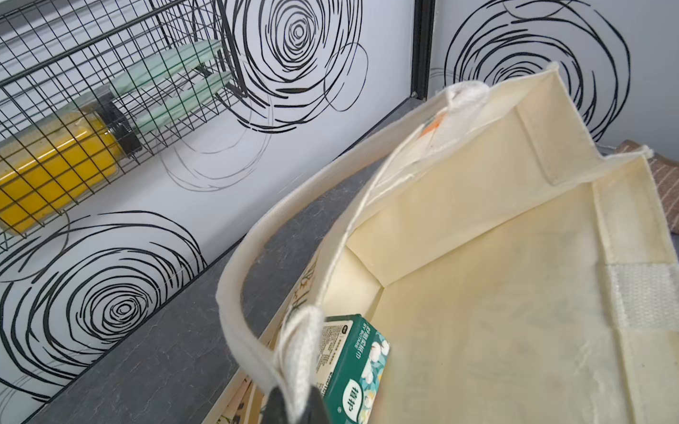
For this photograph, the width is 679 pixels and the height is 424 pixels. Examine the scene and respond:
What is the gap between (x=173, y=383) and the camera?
410mm

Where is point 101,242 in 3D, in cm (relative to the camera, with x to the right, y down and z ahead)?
(-34.4, 4.2, 41.7)

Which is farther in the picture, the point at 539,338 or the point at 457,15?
the point at 457,15

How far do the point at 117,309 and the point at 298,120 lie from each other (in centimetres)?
43.2

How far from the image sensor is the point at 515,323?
30.2cm

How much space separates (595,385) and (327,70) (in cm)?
53.5

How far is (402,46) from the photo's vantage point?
714 millimetres

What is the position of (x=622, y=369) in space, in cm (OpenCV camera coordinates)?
(18.5, 9.8, 23.9)

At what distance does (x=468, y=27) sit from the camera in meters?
0.673

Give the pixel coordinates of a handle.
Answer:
[232,314]

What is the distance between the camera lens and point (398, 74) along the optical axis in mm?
743

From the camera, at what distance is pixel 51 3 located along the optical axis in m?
0.265

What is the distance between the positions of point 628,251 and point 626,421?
0.331ft

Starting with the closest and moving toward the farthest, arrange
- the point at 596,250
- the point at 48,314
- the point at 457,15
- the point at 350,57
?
1. the point at 596,250
2. the point at 48,314
3. the point at 350,57
4. the point at 457,15

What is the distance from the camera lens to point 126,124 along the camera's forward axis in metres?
0.222

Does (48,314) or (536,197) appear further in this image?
(48,314)

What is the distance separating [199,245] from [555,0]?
69.7 cm

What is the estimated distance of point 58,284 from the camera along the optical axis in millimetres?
394
